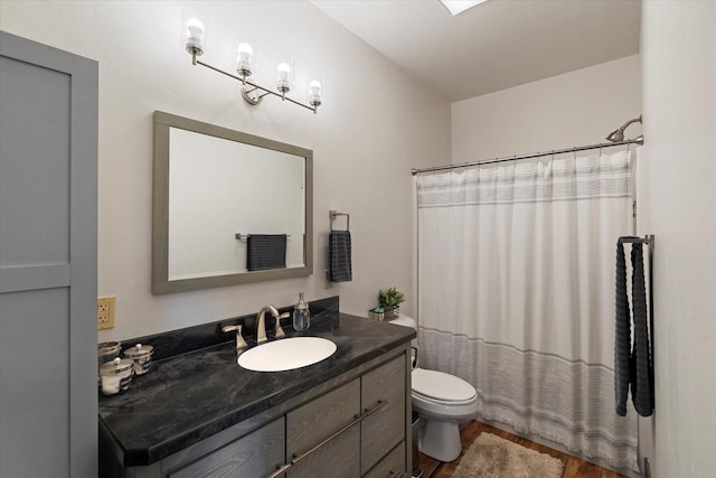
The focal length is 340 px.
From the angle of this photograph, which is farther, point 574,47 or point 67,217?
point 574,47

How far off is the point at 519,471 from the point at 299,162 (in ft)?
7.09

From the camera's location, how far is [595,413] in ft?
6.64

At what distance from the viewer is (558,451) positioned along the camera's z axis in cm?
212

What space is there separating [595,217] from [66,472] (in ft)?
8.31

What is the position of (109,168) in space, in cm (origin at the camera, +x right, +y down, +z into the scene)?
(-90, -26, 121)

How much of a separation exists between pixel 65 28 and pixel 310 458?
166 cm

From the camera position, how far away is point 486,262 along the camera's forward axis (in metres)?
2.43

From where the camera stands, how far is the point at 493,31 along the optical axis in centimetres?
222

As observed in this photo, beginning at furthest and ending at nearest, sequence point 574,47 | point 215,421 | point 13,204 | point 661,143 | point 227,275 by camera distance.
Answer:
point 574,47
point 227,275
point 661,143
point 215,421
point 13,204

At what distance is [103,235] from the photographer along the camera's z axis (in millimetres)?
1203

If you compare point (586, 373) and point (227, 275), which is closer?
point (227, 275)

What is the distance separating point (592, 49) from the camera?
7.93ft

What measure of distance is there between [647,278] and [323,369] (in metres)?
1.57

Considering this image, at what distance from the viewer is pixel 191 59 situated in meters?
1.44

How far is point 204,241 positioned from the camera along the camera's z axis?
58.4 inches

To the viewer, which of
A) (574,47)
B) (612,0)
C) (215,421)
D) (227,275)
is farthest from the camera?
(574,47)

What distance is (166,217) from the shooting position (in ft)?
4.45

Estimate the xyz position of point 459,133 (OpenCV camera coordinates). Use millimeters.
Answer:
(999, -1037, 3311)

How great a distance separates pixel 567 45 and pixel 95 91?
9.28 feet

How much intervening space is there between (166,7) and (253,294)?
128 centimetres

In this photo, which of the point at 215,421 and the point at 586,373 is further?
the point at 586,373

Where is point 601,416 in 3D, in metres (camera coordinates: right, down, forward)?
(1.45, 1.06, 2.01)
